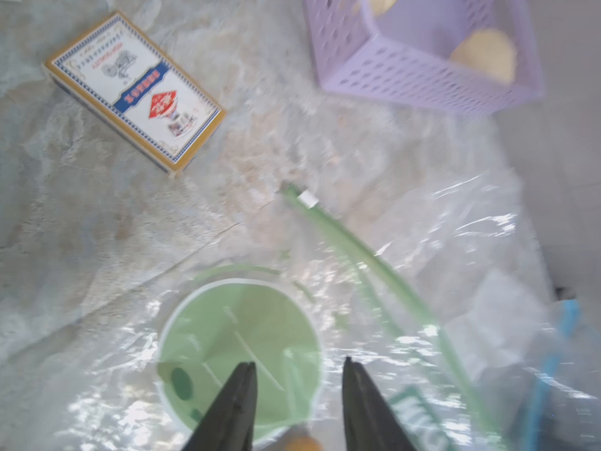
Would the hand remain short of the green zip strip at [338, 234] following a 9.3 cm forward move along its axis?
=> Yes.
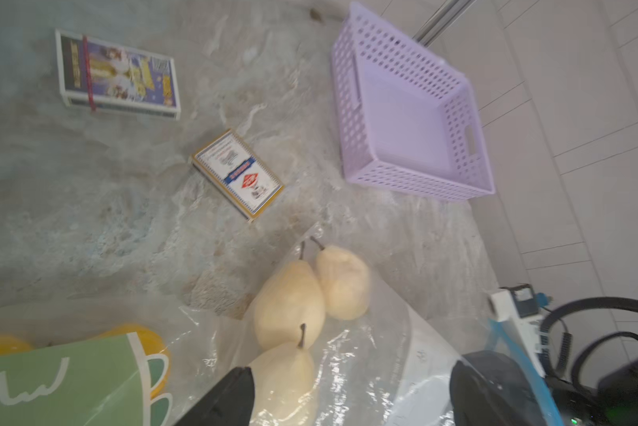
Would the hand remain short of the white label at [420, 400] following a 20 cm forward move along its axis?
=> No.
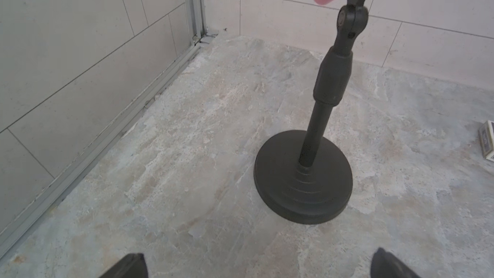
Would the hand remain short of the stand at [302, 172] following a 7 cm forward move along its axis?
=> Yes.
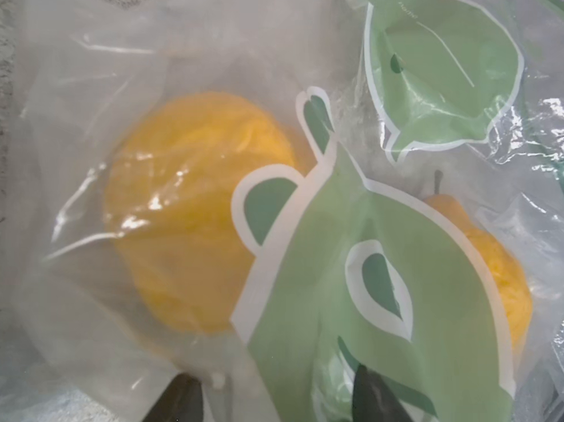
Would the hand remain short of the green label at [441, 53] following a 30 cm forward move along its axis?
=> No.
